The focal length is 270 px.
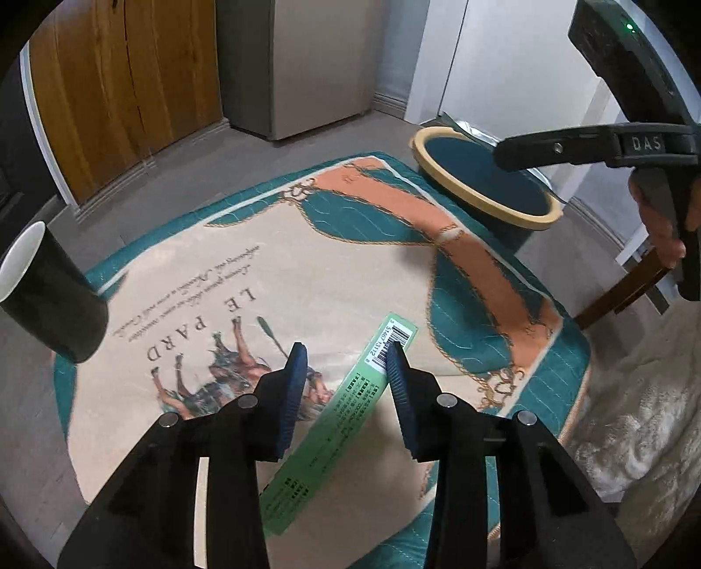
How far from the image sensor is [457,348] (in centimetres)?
20.8

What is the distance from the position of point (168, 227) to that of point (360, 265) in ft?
0.703

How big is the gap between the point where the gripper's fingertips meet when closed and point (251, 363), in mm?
96

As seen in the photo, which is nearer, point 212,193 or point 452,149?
point 452,149

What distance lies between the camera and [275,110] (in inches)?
26.79

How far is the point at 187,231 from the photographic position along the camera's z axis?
24.8 centimetres

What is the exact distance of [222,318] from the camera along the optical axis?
20.7 cm

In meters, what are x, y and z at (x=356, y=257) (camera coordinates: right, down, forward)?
(0.008, -0.028, 0.256)

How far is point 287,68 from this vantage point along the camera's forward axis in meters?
0.587

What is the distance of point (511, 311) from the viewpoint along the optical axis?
9.10 inches

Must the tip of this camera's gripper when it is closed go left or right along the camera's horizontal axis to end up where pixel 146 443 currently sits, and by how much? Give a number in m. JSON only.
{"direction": "left", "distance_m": 0.056}

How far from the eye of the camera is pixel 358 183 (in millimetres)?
317

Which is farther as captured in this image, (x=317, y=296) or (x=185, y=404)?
(x=317, y=296)

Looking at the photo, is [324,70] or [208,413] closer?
[208,413]

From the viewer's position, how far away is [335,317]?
0.219 meters

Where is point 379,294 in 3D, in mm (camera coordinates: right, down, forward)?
(28, 7, 235)

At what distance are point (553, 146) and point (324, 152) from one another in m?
0.822

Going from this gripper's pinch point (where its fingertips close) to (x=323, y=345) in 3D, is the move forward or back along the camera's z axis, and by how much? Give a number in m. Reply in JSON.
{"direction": "forward", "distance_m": 0.074}

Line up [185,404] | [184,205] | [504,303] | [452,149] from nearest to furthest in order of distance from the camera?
[185,404]
[504,303]
[452,149]
[184,205]

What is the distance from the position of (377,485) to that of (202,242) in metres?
0.266

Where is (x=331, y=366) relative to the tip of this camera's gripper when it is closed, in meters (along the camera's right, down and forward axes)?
(-0.012, 0.025, 0.065)

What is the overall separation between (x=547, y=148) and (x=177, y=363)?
0.285 metres

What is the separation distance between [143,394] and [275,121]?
2.708ft

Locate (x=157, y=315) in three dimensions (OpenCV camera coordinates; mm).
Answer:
(-170, 26, 198)

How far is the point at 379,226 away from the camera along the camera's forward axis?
0.281 meters

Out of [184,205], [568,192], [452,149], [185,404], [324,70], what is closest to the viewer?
[185,404]

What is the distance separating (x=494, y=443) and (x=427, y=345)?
0.148m
